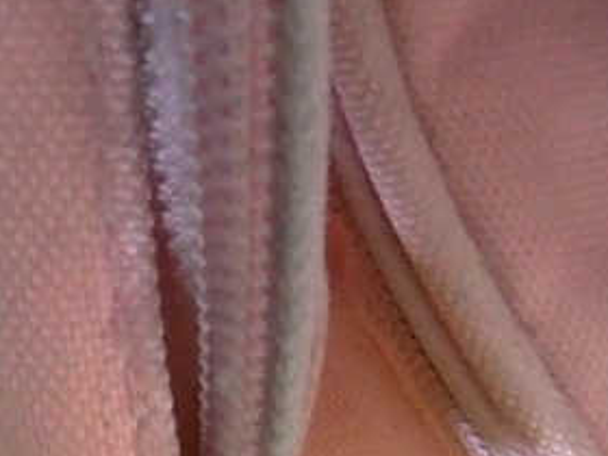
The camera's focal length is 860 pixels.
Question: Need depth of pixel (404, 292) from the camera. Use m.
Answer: 0.111

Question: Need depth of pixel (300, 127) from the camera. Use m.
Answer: 0.069

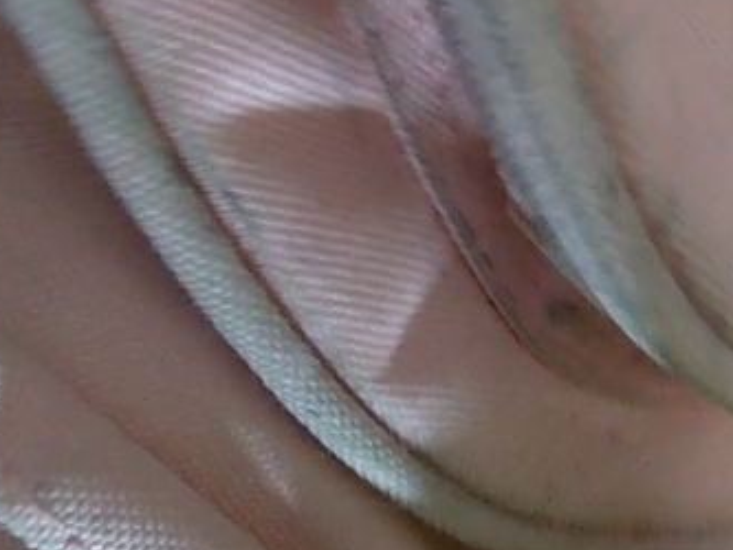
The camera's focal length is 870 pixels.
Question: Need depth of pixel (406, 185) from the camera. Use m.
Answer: 0.083

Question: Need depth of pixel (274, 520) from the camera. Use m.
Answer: 0.083

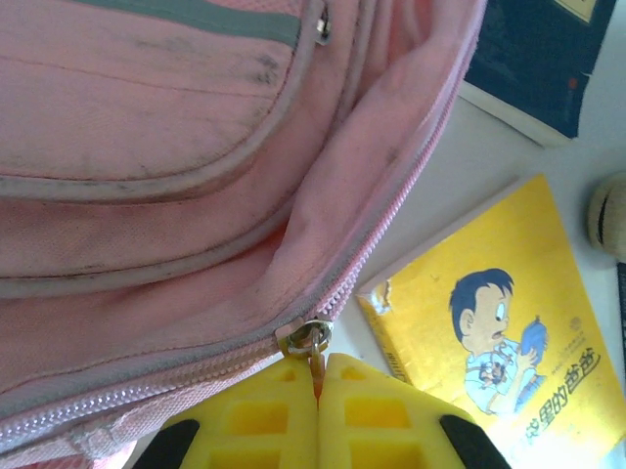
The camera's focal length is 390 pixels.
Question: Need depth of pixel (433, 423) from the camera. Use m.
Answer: 0.062

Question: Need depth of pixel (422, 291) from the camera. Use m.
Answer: 0.208

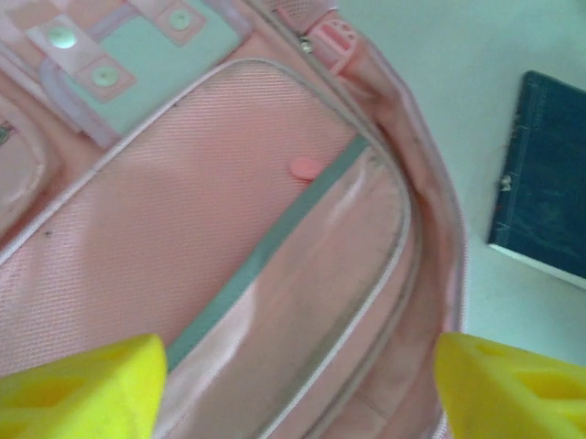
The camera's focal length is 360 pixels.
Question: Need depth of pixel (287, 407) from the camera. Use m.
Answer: 0.178

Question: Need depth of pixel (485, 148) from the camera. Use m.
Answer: 0.316

